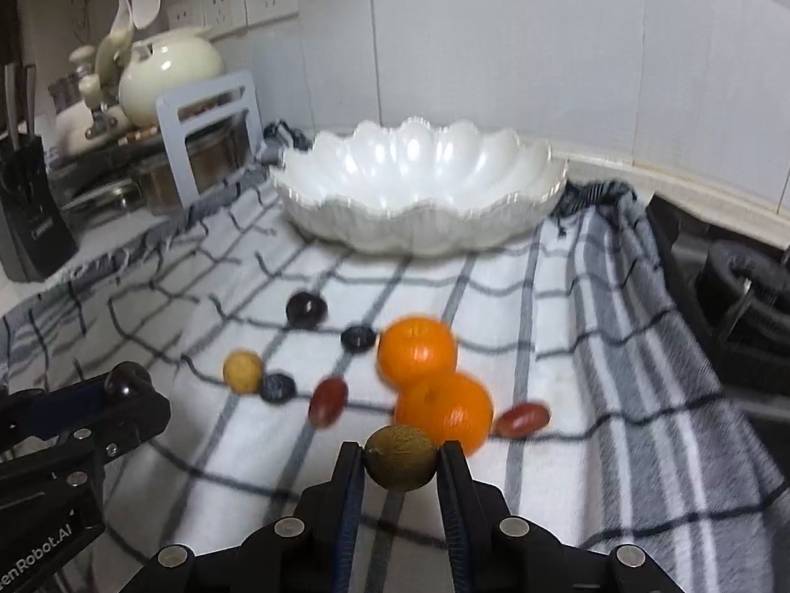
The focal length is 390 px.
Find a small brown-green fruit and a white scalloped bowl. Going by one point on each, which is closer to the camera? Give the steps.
Small brown-green fruit: at (401, 458), depth ~ 11.3 cm
White scalloped bowl: at (420, 189), depth ~ 42.0 cm
Comparison: 11.3 < 42.0
Closer: small brown-green fruit
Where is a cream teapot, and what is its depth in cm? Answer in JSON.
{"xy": [171, 74], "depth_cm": 34.8}
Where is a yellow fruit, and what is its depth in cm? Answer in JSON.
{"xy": [243, 372], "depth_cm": 21.6}
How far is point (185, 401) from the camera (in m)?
0.222
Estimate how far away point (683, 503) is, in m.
0.142
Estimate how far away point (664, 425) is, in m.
0.174
